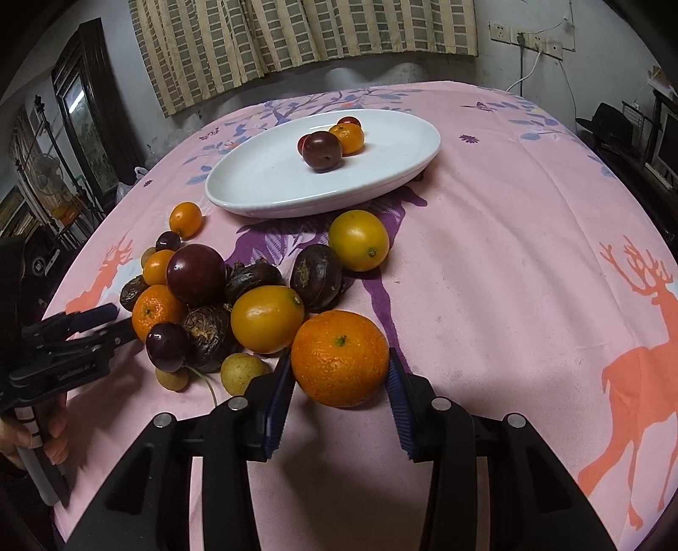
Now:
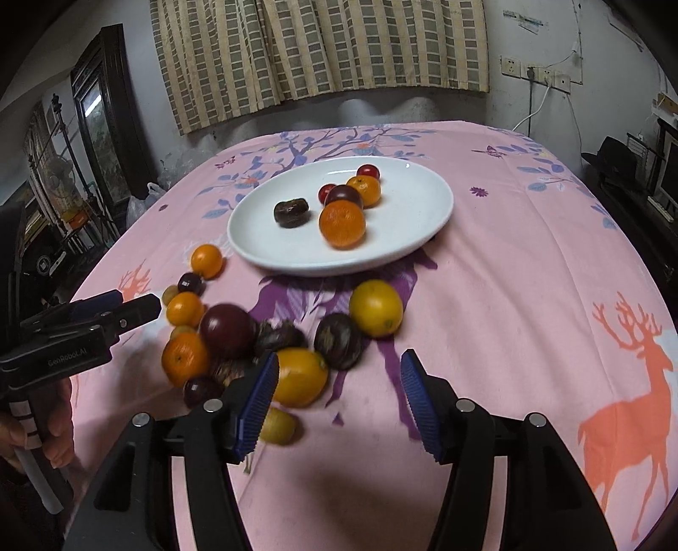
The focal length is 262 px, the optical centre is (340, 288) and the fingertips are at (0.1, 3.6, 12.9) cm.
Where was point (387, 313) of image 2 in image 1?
[371, 242]
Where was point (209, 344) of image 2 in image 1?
[177, 290]
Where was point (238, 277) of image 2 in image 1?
[216, 230]
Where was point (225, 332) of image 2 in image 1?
[191, 272]
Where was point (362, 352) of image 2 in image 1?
[344, 288]
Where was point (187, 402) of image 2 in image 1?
[149, 352]
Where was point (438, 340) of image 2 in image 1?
[433, 273]
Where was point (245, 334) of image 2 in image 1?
[214, 275]
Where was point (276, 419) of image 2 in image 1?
[244, 367]
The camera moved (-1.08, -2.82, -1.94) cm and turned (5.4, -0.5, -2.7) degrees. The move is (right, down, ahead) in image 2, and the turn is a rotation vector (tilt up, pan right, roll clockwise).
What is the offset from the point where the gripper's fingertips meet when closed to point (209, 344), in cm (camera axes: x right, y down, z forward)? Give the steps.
Same point in image 1: (177, 290)
Lens distortion: too large to triangulate
Depth ≈ 15.8 cm
Right of the camera ≈ -8.9 cm
Down from the camera ≈ 3.8 cm
Offset = (right, down, depth) − fingertips = (-8.9, 3.8, 15.8) − (0.1, 3.6, 12.9) = (-9.0, 0.2, 2.9) cm
Between the fingers? no
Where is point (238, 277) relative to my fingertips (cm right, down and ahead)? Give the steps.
Same point in image 1: (216, 230)
Lens distortion: too large to triangulate
Depth ≈ 25.5 cm
Right of the camera ≈ -10.6 cm
Down from the camera ≈ -1.2 cm
Offset = (right, down, depth) − fingertips = (-10.6, -1.2, 25.5) − (0.1, 3.6, 12.9) = (-10.7, -4.8, 12.6) cm
Between the fingers? no
